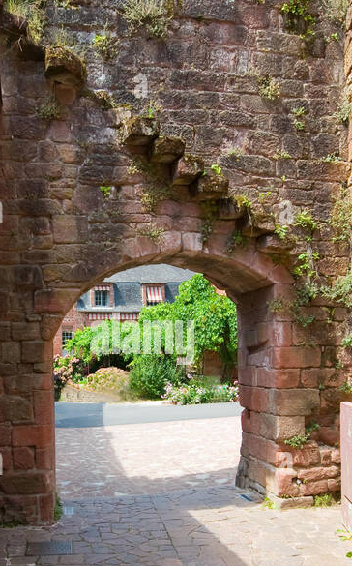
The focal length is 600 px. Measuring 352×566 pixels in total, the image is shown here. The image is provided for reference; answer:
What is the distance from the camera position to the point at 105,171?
625 centimetres

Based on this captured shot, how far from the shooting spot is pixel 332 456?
6.34 m

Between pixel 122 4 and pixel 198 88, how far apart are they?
1130 mm

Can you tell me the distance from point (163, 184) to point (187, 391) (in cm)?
1476

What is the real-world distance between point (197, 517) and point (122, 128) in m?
4.01

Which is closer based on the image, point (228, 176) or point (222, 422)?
point (228, 176)

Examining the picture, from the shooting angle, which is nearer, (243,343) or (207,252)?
(207,252)

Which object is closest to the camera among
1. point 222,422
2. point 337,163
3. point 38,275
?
point 38,275

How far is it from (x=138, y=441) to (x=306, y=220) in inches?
244

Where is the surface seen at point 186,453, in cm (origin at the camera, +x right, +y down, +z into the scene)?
(17, 292, 988)

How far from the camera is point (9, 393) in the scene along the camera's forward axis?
566 centimetres

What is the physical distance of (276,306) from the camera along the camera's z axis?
653 centimetres

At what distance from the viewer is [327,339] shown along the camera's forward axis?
6.58m

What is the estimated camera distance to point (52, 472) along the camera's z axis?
18.7 feet

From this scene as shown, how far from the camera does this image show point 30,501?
550cm

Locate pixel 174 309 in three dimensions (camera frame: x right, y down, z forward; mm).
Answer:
(-85, 1142, 23816)

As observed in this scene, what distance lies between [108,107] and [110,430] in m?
8.19

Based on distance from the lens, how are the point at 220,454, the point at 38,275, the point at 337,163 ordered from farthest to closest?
the point at 220,454, the point at 337,163, the point at 38,275

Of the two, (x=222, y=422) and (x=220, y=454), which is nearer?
(x=220, y=454)

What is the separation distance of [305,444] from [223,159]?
10.3ft

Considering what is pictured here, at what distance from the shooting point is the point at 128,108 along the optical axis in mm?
6412

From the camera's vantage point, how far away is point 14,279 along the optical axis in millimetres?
5842

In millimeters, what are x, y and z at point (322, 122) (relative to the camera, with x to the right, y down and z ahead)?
(1580, -1685, 7025)
